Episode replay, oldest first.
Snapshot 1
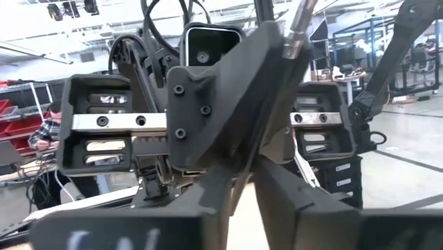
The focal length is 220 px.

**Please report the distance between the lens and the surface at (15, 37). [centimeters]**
381

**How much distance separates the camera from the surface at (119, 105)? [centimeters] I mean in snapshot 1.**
15

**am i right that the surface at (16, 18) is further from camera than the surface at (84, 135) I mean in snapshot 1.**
yep

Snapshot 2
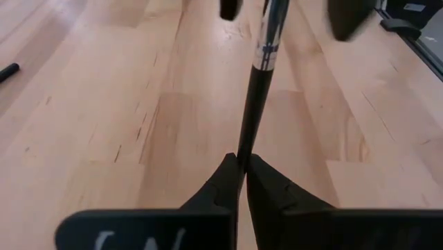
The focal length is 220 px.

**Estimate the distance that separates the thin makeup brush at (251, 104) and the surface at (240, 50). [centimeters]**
20

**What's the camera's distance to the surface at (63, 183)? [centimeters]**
14

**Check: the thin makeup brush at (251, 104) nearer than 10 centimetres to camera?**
yep

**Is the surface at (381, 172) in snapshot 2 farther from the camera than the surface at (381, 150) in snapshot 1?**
nope

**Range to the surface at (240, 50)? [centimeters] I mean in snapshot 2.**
26

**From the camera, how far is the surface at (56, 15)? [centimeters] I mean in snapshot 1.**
389

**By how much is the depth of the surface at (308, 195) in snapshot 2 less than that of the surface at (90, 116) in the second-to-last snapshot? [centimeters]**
6

